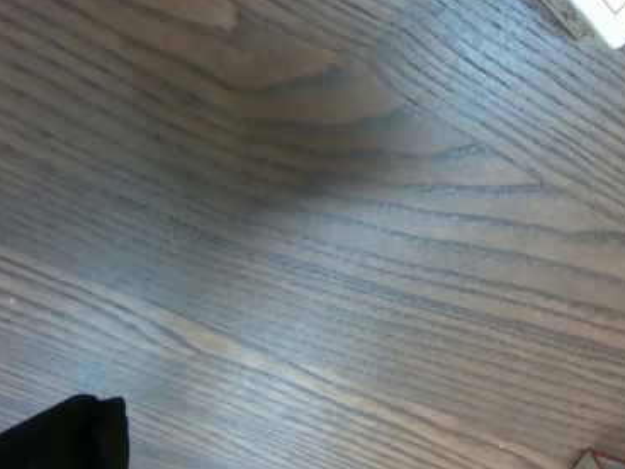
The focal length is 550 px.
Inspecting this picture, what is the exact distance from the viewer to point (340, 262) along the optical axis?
0.750 ft

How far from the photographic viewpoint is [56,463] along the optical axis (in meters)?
0.083

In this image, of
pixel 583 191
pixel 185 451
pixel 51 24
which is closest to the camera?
pixel 51 24

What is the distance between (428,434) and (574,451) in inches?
3.17

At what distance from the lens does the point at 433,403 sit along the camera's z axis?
10.17 inches

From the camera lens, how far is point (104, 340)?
0.802 ft

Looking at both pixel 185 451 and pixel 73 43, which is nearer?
pixel 73 43

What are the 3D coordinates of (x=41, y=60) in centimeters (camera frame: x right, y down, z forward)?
(-9.1, -5.9, 19.8)

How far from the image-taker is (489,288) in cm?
23.3

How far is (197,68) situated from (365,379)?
15.0 cm

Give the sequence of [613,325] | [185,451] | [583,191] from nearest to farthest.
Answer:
[583,191]
[613,325]
[185,451]

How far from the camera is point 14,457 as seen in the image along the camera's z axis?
0.076m

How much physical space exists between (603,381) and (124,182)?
0.233 metres

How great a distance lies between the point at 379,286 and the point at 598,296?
0.100 m

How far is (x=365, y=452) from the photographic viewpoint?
0.271m

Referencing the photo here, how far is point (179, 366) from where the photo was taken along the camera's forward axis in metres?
0.250

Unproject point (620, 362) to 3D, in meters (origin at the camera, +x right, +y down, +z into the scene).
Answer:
(0.148, 0.062, 0.249)

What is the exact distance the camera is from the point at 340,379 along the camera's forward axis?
252 mm

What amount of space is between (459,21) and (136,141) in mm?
124

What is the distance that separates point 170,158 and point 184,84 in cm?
2.8

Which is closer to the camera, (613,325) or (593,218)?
(593,218)

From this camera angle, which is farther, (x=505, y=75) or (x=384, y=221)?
(x=384, y=221)

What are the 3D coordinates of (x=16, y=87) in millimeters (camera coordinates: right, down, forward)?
(-101, -51, 202)
